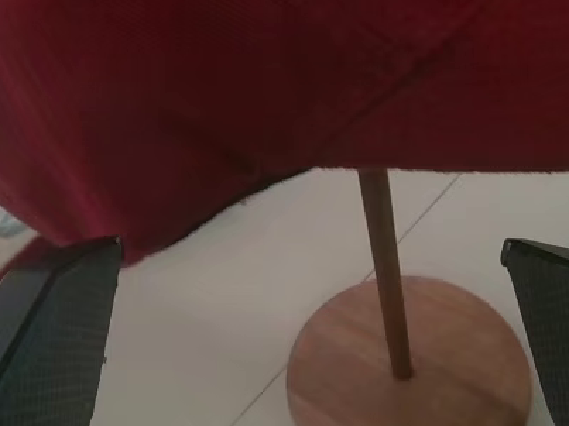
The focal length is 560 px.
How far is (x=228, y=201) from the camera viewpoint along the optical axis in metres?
0.11

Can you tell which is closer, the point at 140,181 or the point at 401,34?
the point at 401,34

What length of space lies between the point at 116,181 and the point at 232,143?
0.078ft

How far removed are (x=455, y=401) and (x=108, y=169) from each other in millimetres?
264

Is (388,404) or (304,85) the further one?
(388,404)

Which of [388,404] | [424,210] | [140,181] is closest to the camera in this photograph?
[140,181]

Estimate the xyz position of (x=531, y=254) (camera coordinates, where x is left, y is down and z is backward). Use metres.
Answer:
(-0.040, 0.007, -0.091)

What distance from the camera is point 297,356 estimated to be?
1.126ft

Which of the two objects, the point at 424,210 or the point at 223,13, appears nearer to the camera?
the point at 223,13

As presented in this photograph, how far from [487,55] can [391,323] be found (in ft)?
0.74

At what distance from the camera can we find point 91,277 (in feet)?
0.28

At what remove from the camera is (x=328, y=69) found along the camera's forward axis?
0.277 feet

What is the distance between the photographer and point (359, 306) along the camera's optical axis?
35.8 centimetres

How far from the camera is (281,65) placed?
85 mm

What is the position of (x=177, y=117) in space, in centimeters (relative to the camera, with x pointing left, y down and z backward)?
(1.8, -1.6, -9.3)

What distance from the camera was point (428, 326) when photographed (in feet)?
1.11

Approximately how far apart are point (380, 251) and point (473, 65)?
176 mm

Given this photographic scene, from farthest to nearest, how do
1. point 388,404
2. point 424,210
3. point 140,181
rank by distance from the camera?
point 424,210 > point 388,404 > point 140,181

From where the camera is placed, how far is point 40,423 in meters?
0.07

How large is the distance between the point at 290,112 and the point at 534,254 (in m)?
0.04

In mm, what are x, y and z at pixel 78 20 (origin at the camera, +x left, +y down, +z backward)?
(33, -31, -87)

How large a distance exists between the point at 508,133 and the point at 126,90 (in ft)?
0.20

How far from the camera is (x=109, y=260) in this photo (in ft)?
0.30
